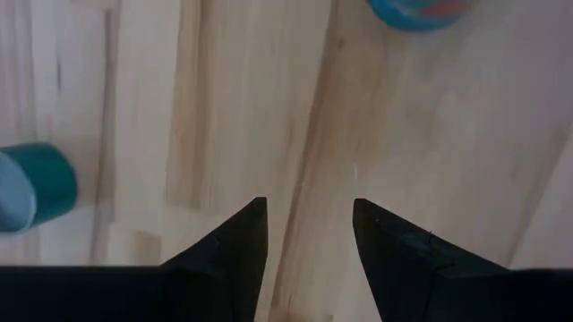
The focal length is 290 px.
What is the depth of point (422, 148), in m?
0.173
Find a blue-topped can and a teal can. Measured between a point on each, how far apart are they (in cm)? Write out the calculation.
Blue-topped can: pixel (408, 14), depth ≈ 14.6 cm
Teal can: pixel (38, 182), depth ≈ 20.1 cm
Gap across the image ≈ 25.2 cm
Depth gap = 20.1 − 14.6 = 5.5 cm
Distance = √(gap across the image² + depth gap²) = √(25.2² + 5.5²) = 25.8 cm
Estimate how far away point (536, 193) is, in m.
0.166
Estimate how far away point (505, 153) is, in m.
0.165
